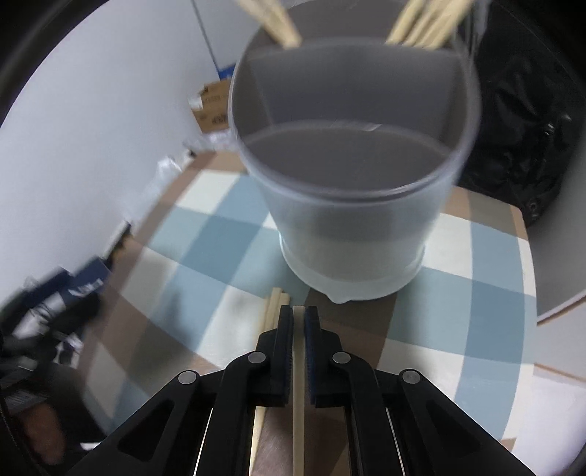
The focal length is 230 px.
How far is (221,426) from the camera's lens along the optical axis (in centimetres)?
4.5

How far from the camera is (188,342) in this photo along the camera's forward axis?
16.9cm

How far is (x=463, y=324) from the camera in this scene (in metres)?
0.139

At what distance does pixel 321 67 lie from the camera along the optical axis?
0.086m

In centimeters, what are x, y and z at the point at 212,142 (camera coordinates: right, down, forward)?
(-40.2, -52.2, 89.3)

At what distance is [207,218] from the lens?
238mm

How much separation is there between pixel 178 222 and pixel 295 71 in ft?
0.712

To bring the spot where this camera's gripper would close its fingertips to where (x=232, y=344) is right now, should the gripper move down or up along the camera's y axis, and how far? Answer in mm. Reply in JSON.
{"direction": "down", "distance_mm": 34}

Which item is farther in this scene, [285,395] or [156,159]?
[156,159]

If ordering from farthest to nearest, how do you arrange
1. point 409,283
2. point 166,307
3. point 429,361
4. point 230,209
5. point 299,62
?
point 230,209 → point 166,307 → point 409,283 → point 429,361 → point 299,62

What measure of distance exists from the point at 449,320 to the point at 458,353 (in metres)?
0.028

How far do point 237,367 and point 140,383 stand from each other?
175mm

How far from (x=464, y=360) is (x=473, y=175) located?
10.62 inches

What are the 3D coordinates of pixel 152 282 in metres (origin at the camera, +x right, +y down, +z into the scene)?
(-0.158, 0.030, 0.205)

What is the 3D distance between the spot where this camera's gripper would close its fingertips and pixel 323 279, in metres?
0.030

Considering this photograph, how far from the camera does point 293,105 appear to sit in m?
0.106

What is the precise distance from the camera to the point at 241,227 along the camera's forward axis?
22.3 centimetres

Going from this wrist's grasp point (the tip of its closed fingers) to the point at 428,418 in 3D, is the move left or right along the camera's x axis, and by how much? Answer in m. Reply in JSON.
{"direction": "right", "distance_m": 0.037}

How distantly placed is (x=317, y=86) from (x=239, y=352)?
187 mm

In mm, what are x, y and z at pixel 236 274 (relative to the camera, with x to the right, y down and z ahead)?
(-56, 17, 196)

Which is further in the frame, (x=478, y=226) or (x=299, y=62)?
(x=478, y=226)

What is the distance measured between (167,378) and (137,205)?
85.2 centimetres

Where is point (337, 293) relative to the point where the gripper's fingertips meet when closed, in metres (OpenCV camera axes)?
(0.025, -0.011, 0.019)

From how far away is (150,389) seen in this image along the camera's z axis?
14.7 centimetres

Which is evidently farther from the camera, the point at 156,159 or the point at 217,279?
the point at 156,159

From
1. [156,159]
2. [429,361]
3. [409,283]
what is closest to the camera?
[429,361]

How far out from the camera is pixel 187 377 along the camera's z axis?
0.210ft
